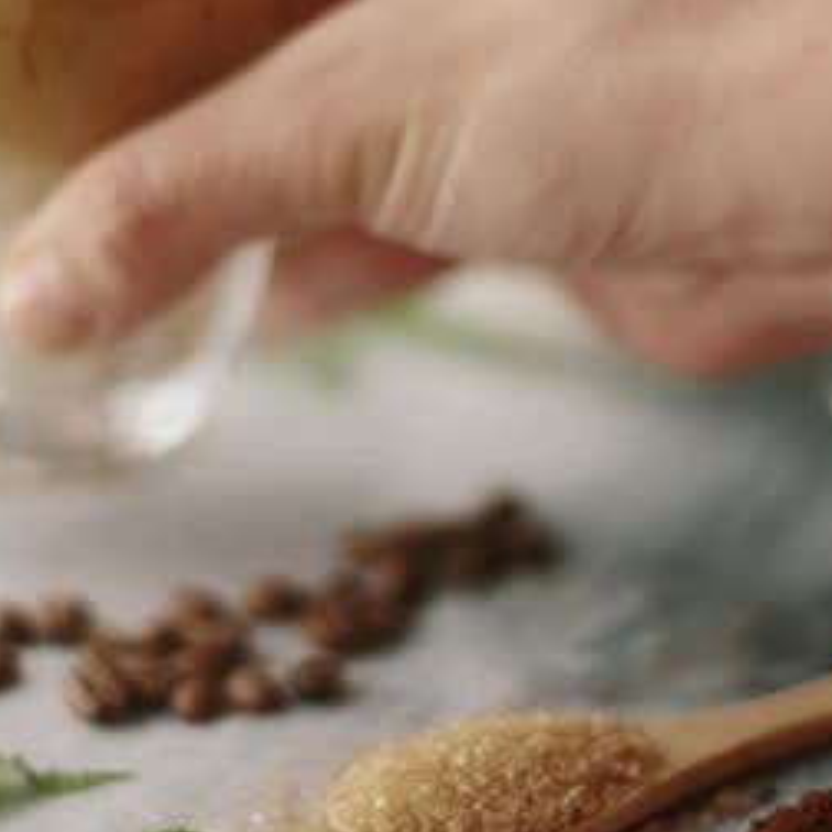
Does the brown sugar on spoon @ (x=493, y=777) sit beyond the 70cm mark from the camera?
no

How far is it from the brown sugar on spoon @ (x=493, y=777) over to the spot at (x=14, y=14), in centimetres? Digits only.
12.2

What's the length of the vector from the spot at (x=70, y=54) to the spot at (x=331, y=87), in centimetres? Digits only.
3.6

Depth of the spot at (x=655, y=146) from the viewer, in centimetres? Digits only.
52.6

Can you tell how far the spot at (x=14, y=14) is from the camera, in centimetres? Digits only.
52.2

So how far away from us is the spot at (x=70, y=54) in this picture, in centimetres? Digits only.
52.7

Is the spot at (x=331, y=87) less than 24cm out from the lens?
no

